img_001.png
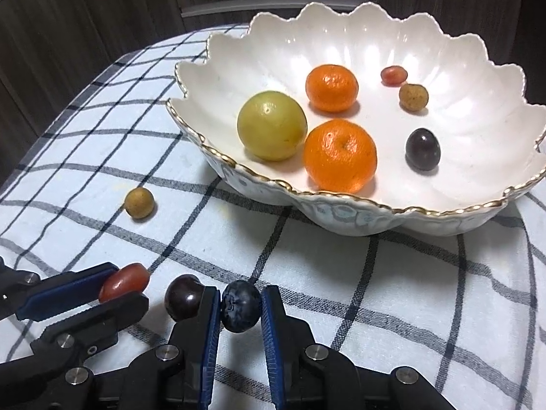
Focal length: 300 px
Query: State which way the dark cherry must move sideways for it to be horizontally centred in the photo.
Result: right
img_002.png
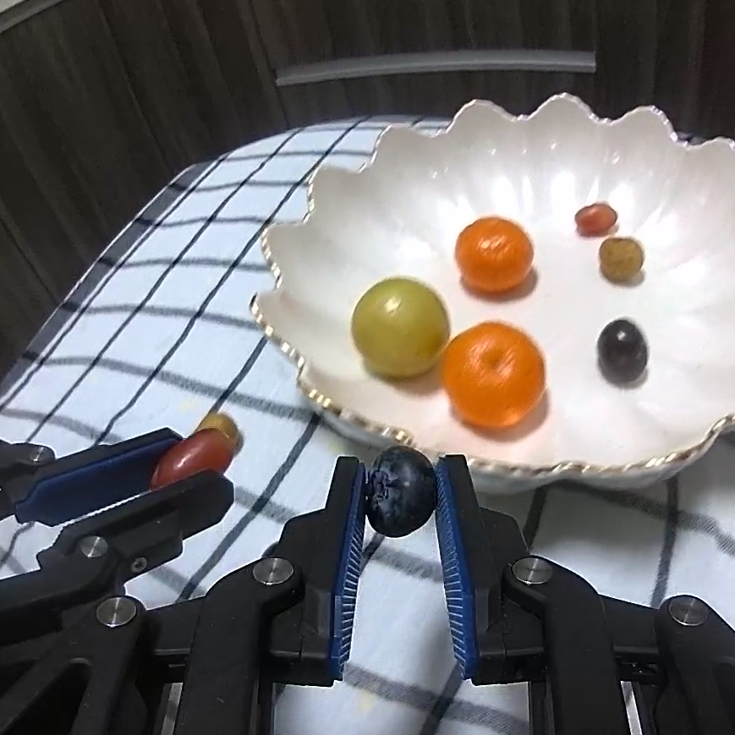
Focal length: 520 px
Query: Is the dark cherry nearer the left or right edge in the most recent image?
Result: right
